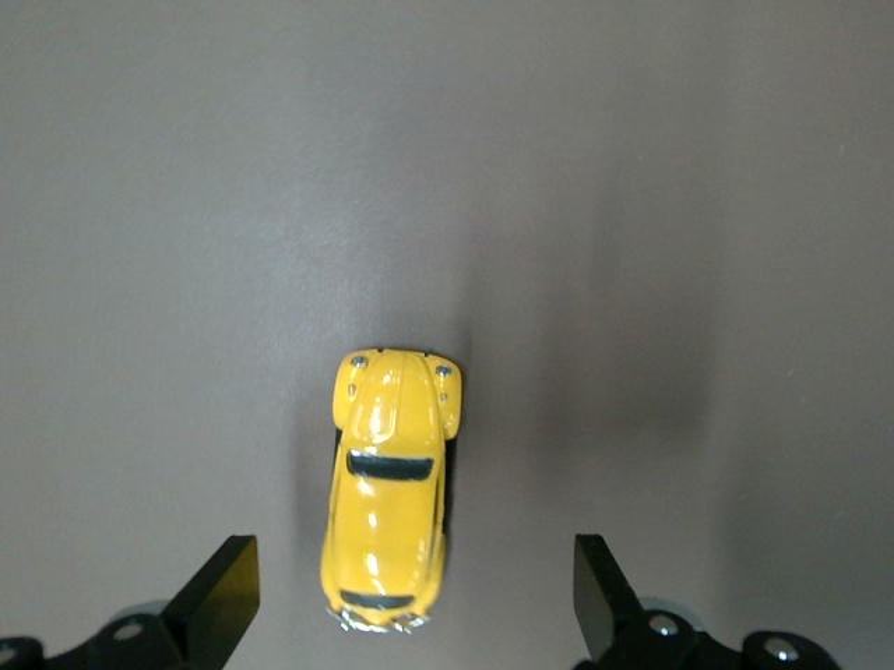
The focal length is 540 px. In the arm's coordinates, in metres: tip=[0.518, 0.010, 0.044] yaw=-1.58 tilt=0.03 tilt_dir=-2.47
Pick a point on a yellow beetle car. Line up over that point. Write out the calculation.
Yellow beetle car: at (398, 398)
Spot straight below the gripper: (420, 513)
Offset right in the image ≈ -0.007 m
Offset up in the image ≈ 0.039 m
Image right, in the arm's axes = (cos(yaw), sin(yaw)) = (cos(-1.58), sin(-1.58)) = (-0.009, -1.000)
Image up, in the arm's axes = (-sin(yaw), cos(yaw)) = (1.000, -0.009)
Move = offset right * image right + offset up * image up = -0.007 * (-0.009, -1.000) + 0.039 * (1.000, -0.009) = (0.039, 0.007) m
Goal = tip + move = (0.518, 0.010) + (0.039, 0.007) = (0.557, 0.017) m
Length of the move = sqrt(0.039^2 + 0.007^2) = 0.040 m
Lined up to begin with (within 0.02 m)? 0.040 >= 0.02, so no
